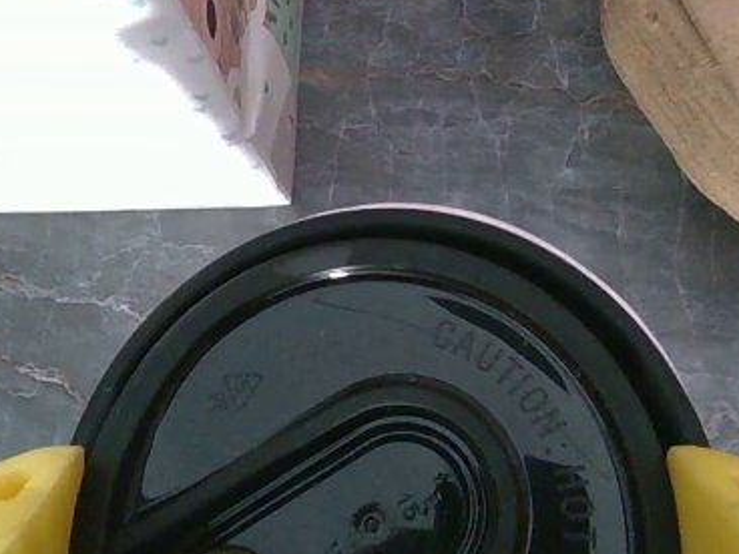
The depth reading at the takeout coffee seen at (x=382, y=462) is 10 centimetres.
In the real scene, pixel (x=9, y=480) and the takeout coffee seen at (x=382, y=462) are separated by 4 centimetres, point to point.
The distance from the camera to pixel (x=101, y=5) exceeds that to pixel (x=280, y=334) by 4 centimetres.
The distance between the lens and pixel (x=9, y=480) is 8 centimetres.
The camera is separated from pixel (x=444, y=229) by 11 centimetres.
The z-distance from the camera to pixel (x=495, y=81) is 25 centimetres.
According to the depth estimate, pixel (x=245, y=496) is 10 centimetres from the camera.
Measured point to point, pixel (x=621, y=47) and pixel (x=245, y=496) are 15 centimetres apart.
